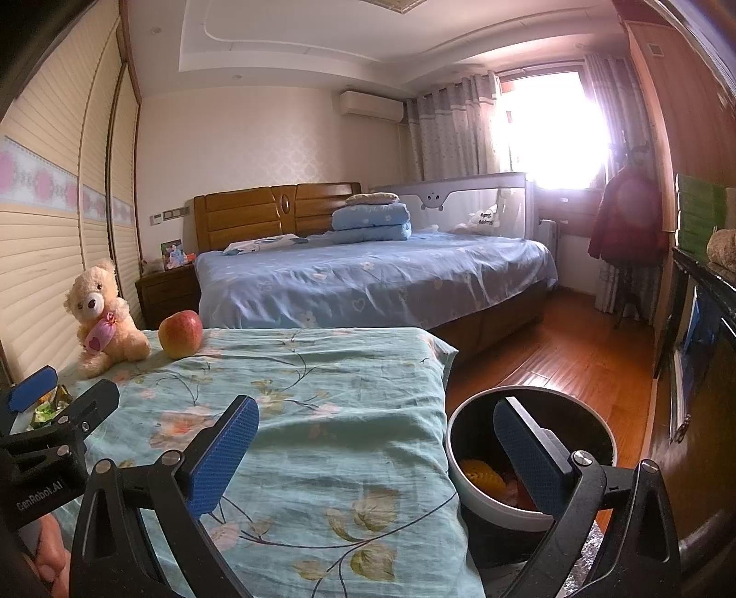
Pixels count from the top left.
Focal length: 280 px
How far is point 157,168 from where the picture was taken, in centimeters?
168.9 cm
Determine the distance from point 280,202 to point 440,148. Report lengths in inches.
70.8 in
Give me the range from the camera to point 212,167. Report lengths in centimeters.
200.6 cm
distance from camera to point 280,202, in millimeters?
2422 mm
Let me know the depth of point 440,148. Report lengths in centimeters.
266.2 cm
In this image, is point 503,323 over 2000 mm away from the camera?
no
